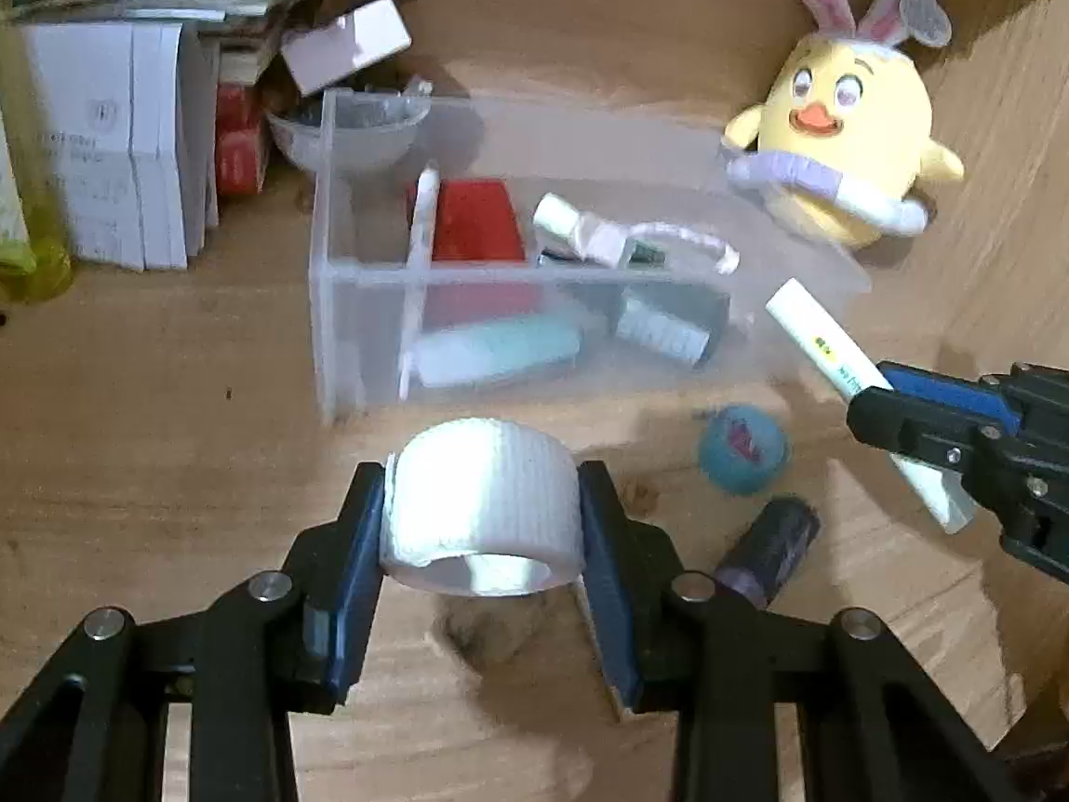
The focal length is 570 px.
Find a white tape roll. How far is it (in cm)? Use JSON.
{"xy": [481, 495], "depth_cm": 9.6}
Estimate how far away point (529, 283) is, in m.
0.19
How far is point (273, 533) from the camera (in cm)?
18.3
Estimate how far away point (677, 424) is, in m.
0.25
